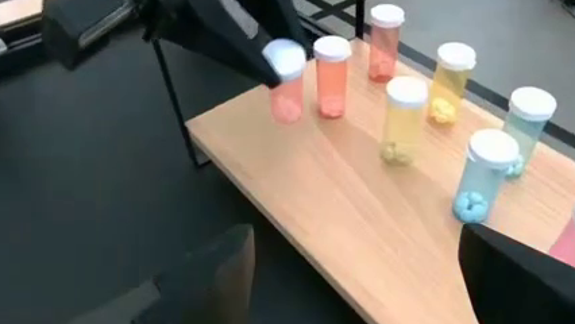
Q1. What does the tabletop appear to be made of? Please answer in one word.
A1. Wood

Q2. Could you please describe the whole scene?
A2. Several translucent bottles in red, yellow and blue tints stand on a light tabletop, each with a white lid and small items inside. A black robotic gripper reaches in from the top left near one of the reddish bottles. The floor around the table is dark, and other dark parts show along the bottom of the view.

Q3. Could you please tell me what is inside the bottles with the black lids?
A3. The lids are white, not black.

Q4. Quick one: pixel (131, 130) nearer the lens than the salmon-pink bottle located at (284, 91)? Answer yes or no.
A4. No.

